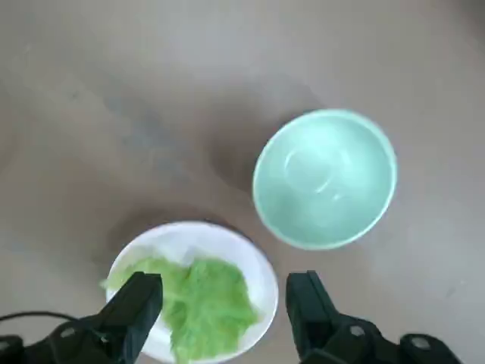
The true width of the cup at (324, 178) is 12.6 cm.
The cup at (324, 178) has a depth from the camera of 28.5 cm.
